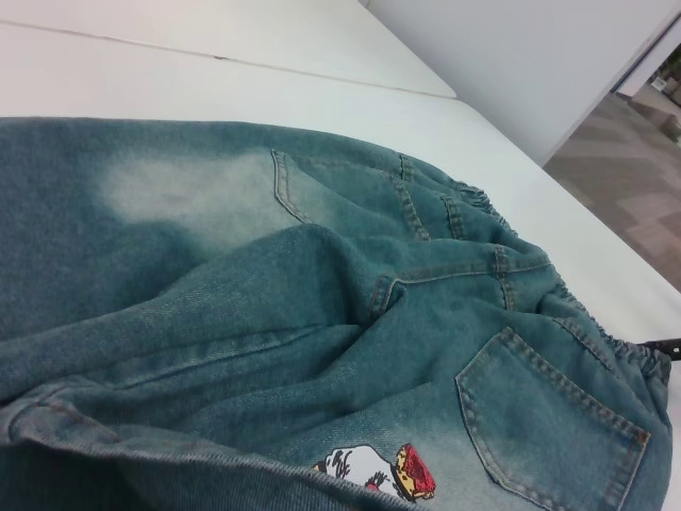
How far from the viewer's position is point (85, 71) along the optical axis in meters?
0.427

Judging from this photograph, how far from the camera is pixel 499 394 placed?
1.288ft

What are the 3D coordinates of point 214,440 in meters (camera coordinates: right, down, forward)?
(-0.045, 0.069, 0.248)

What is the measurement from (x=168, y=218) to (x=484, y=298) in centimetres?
23.4

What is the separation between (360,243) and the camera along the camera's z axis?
1.336ft

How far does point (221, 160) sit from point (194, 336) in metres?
0.181

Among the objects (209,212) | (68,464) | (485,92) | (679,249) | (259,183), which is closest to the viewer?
(68,464)

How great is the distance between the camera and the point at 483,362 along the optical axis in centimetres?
40.7

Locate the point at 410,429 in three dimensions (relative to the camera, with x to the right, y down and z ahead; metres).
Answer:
(0.038, 0.084, 0.321)

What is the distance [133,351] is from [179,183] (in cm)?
15.8

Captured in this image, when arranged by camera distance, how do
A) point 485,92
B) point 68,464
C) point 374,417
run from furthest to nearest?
1. point 485,92
2. point 374,417
3. point 68,464

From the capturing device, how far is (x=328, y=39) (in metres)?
0.795

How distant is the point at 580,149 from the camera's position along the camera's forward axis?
3.569 metres

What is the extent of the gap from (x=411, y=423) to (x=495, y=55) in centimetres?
76.6

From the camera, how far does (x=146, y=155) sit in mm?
383

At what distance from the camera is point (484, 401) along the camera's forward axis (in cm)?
37.8

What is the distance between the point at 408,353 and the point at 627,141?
464.3 cm

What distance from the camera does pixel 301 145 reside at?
0.489 metres

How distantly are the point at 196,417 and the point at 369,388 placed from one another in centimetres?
9.9

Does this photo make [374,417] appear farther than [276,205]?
No

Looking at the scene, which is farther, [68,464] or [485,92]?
[485,92]

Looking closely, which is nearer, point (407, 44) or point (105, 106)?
point (105, 106)

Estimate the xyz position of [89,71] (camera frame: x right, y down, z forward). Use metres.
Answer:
(-0.160, -0.123, 0.430)
